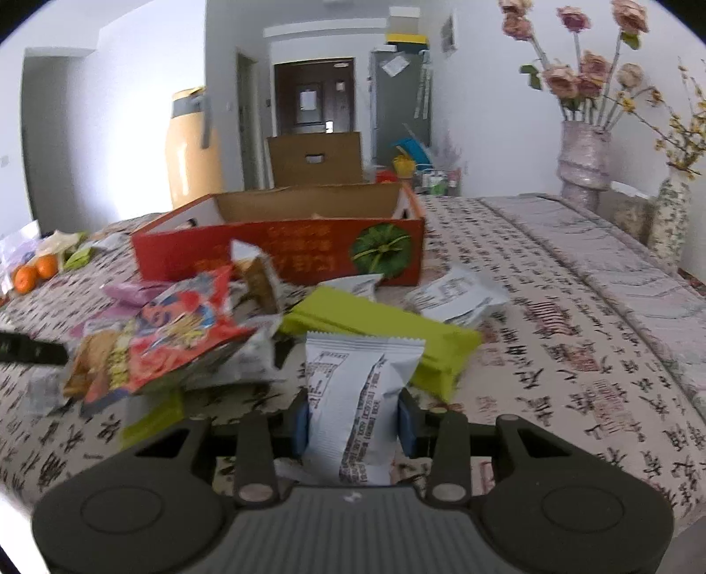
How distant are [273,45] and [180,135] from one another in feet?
15.15

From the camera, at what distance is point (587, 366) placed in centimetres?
20.3

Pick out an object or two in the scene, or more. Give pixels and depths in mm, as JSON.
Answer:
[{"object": "bench", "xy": [574, 331], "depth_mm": 244}, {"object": "white packet", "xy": [353, 398], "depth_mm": 115}]

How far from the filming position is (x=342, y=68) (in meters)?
3.69

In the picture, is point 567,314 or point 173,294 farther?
point 567,314

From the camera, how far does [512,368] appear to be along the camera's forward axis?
0.686 feet

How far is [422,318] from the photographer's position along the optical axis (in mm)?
207

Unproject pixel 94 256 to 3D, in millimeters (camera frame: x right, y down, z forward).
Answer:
(-504, -121, 481)

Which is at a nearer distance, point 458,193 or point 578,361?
point 578,361

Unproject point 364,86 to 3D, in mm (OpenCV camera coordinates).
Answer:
(142, -3303, 3829)

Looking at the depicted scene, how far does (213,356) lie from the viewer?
0.14m

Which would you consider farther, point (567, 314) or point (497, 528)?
point (567, 314)

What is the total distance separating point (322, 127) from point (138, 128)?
274.5cm

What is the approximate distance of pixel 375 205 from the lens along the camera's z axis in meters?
0.49

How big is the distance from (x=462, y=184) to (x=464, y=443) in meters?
2.16

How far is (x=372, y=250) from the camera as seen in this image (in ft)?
0.98

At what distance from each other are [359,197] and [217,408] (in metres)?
0.40

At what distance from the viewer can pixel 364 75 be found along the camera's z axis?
3727 millimetres
